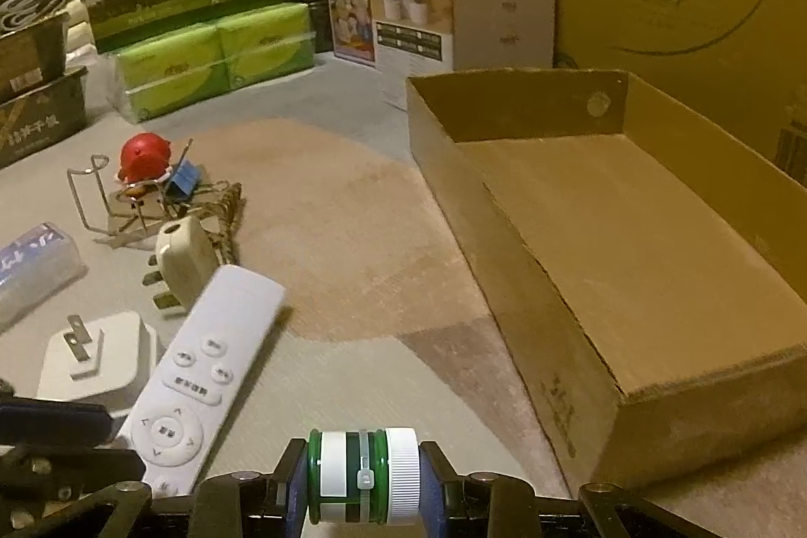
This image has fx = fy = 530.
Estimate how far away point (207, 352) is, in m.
0.235
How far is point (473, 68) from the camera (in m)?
0.417
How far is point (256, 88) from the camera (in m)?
0.611
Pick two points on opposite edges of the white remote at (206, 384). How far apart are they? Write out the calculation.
Physical span ≈ 3.8 cm
Opposite edges: (160, 361), (235, 398)
Span in pixels = √((235 - 160)² + (398 - 361)²) = 84 px
